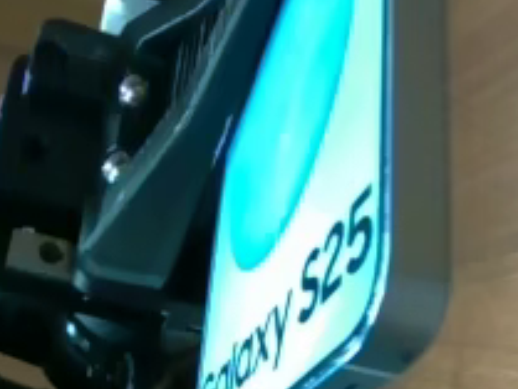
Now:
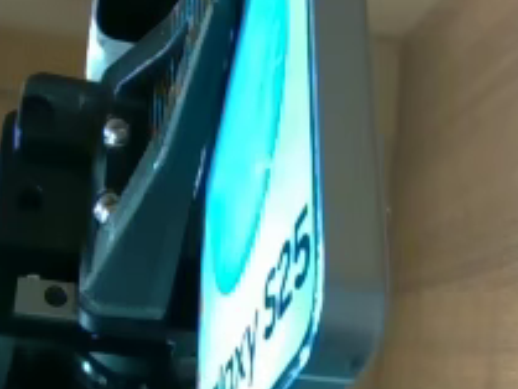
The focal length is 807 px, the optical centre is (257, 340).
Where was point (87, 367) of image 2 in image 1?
[72, 330]
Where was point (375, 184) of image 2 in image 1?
moved
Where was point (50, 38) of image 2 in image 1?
out of view
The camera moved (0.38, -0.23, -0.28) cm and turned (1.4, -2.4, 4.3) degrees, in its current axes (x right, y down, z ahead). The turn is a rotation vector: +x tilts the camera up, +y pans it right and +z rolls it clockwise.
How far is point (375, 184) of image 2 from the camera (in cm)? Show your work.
Match in image 1: it moved, so can't triangulate
Estimated depth ~ 8.4 cm
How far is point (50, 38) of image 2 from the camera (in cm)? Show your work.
Match in image 1: out of view, so can't triangulate
Estimated depth ~ 81.2 cm
